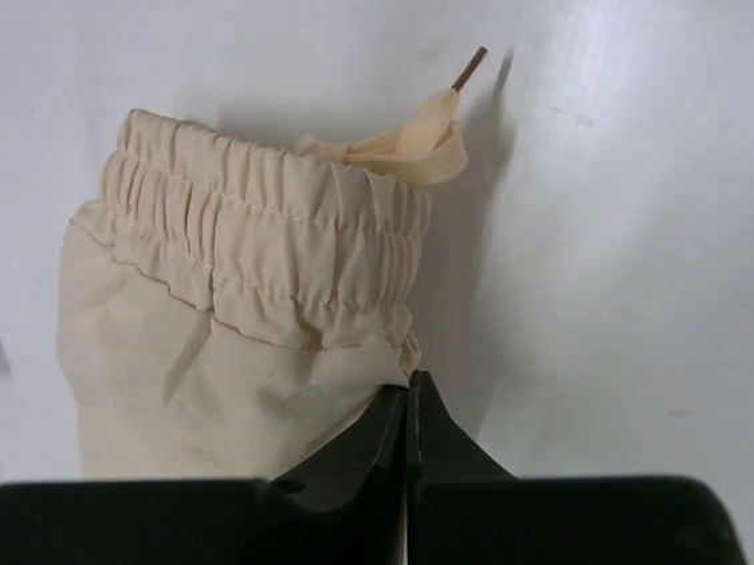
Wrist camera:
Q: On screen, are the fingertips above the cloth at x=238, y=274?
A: no
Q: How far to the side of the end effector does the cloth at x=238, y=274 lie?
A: 4.7 centimeters to the left
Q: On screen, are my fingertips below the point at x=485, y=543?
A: no
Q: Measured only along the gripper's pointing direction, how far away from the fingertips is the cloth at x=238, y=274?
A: 2.1 centimeters
